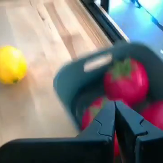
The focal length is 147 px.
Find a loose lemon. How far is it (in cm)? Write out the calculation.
Location: (8, 64)
Edges: (2, 46), (14, 83)
Span in the image = √((14 - 2)² + (83 - 46)²) = 39 px
Physical span ≈ 5.7 cm
Distance from the camera = focal length · physical span / span in the image = 147 · 5.7 / 39 = 21.5 cm
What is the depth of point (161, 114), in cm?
17.4
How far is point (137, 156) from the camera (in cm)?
5.9
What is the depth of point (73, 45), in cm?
29.8
